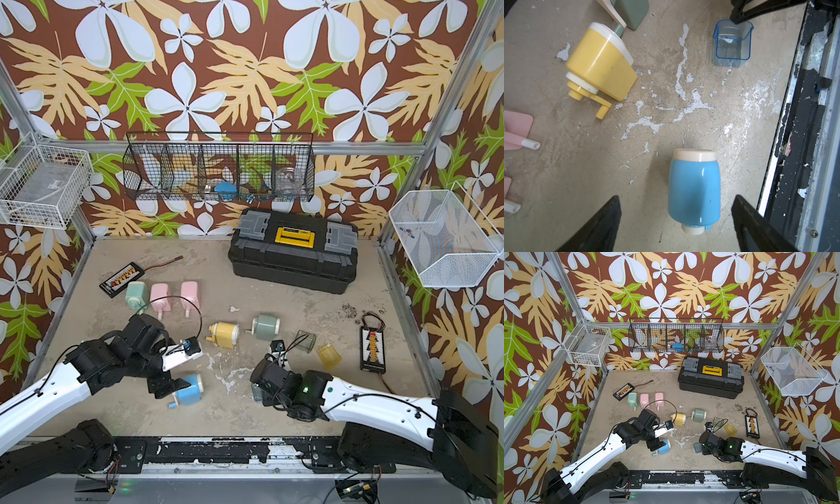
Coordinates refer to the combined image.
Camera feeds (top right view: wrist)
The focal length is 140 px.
Q1. Robot self-check: advance 10cm in gripper direction; still short of the tray located at (732, 43)?
A1. Yes.

Q2. What two moves in the plane normal to the approach direction would put the TCP in line with the tray located at (732, 43) (cm)?
A2. The offset is 9.3cm right and 9.3cm up.

